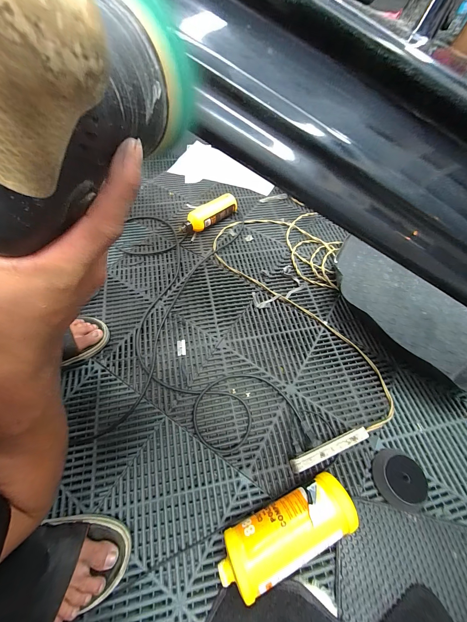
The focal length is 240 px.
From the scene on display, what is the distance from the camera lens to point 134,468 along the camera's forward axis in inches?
18.19

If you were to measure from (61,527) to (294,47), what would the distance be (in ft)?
2.08

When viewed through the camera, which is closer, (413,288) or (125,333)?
(125,333)

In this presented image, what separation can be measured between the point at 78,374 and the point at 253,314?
43.2 cm

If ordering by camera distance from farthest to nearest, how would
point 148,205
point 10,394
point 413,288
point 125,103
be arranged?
point 148,205 > point 413,288 > point 10,394 > point 125,103

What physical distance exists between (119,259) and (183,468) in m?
0.56

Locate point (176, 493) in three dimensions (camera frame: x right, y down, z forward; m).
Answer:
(-0.103, 0.334, 0.443)

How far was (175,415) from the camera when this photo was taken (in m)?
0.51

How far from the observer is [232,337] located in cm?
60.7

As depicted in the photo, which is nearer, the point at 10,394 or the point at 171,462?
the point at 10,394

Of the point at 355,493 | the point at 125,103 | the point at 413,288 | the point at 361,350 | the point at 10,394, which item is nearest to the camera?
the point at 125,103

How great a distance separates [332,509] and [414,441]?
9.75 inches

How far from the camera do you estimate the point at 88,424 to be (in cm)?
49.1

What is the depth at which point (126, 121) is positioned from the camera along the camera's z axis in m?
0.12

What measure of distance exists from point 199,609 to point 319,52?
66.1 cm

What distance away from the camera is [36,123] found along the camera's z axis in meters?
0.08

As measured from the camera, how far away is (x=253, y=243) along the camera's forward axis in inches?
30.07

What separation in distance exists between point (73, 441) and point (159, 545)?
0.24 m

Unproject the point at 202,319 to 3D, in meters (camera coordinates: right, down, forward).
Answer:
(-0.081, 0.023, 0.629)

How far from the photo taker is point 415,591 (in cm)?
36.2

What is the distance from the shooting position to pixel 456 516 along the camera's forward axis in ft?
1.39

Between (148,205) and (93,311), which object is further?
(148,205)

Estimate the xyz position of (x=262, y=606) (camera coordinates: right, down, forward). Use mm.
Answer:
(42, 439, 361)
